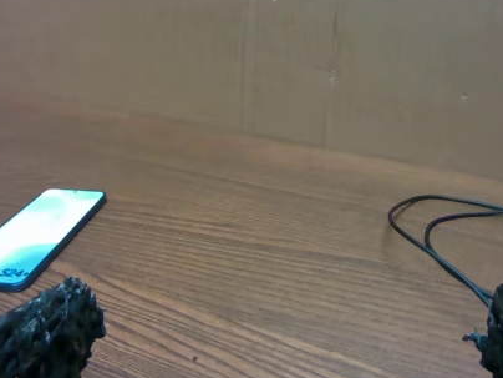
The approach-axis offset between the TCP and the phone is 22.8 cm.
Compared with the jaws, the phone is off to the left.
